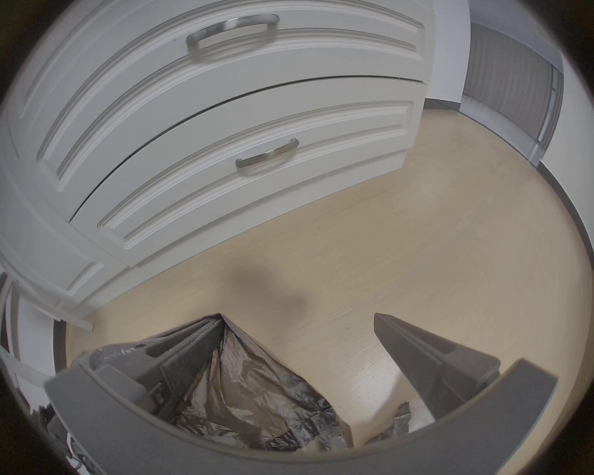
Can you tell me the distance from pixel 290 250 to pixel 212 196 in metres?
0.18

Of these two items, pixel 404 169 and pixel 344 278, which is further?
pixel 404 169

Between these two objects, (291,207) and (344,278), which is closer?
(344,278)

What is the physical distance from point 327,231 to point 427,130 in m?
0.87

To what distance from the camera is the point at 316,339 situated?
23.5cm

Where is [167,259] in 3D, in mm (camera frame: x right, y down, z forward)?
(-317, 53, 325)

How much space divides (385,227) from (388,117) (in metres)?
0.24

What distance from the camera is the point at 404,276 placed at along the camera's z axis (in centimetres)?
26.4

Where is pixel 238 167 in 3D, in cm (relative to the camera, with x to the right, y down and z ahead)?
(-9.4, -11.3, 23.6)

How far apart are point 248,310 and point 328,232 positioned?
22.6 cm

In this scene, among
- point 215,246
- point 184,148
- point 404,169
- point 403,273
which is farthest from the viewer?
point 404,169

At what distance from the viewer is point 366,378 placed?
0.610 ft

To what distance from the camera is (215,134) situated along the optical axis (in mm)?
187

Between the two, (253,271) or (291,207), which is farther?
(291,207)

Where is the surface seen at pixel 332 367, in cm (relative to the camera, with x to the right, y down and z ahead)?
(5.5, 20.3, 20.5)

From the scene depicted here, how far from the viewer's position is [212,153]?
0.677ft

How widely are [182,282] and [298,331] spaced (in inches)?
11.57

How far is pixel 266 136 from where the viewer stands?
0.22 metres

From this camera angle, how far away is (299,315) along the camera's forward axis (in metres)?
0.26

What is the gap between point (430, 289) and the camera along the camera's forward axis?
23.9cm

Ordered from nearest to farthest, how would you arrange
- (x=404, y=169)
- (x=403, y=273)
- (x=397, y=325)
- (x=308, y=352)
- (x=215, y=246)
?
(x=397, y=325), (x=308, y=352), (x=403, y=273), (x=215, y=246), (x=404, y=169)

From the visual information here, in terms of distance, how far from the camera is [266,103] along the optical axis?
0.18 m

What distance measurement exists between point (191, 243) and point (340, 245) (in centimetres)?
32.9
